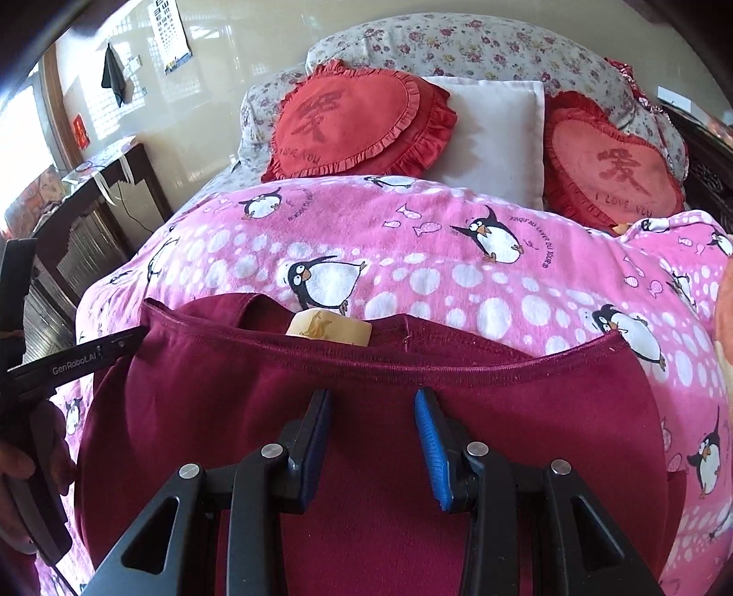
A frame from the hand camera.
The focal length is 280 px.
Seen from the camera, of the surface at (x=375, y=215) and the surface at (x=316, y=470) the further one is the surface at (x=375, y=215).
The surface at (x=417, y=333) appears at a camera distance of 5 inches.
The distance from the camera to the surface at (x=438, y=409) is 4 inches.
